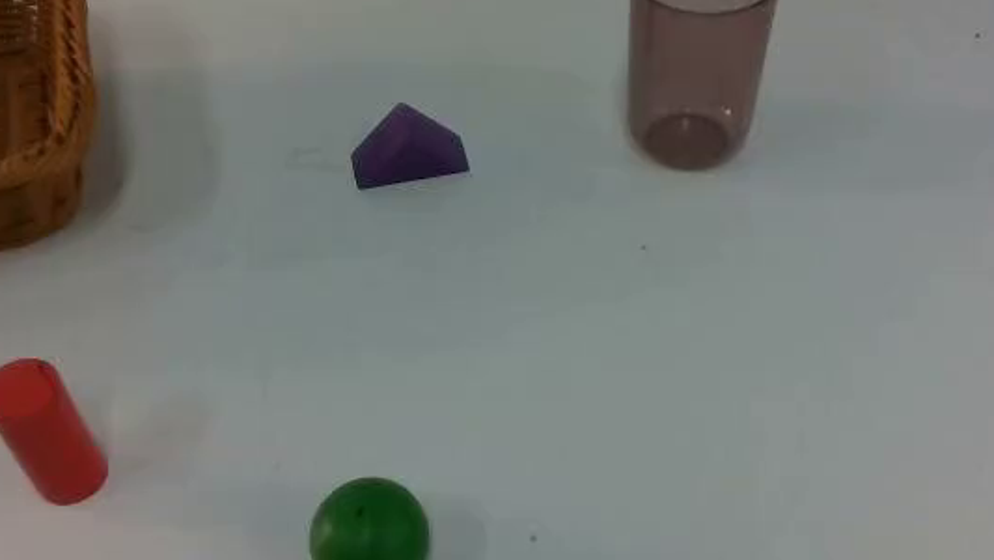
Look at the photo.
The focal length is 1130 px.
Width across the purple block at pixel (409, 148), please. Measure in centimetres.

5.4cm.

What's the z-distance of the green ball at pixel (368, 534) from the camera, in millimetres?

409mm.

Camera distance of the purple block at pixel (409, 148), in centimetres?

57.1cm.

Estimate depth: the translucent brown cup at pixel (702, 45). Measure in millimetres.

515mm.

